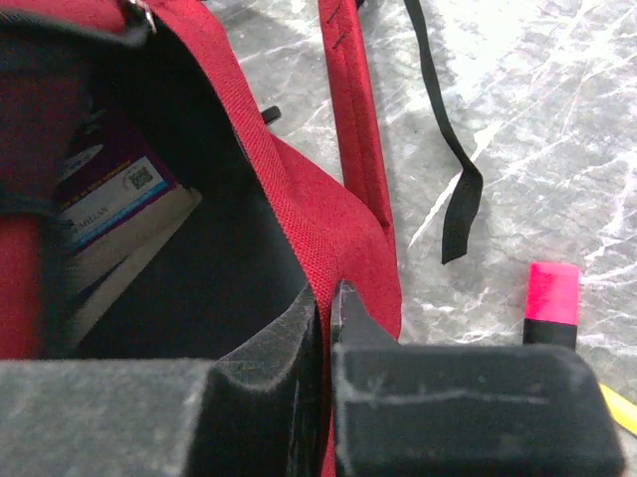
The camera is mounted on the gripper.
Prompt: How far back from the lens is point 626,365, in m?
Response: The camera is 0.224 m from point 626,365.

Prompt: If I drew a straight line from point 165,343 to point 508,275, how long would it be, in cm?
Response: roughly 22.2 cm

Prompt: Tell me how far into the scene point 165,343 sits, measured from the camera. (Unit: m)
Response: The camera is 0.291 m from point 165,343.

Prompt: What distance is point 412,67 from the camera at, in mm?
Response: It's 295 mm away.

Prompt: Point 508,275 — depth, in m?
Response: It's about 0.250 m away.

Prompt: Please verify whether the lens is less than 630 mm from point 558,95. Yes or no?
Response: Yes

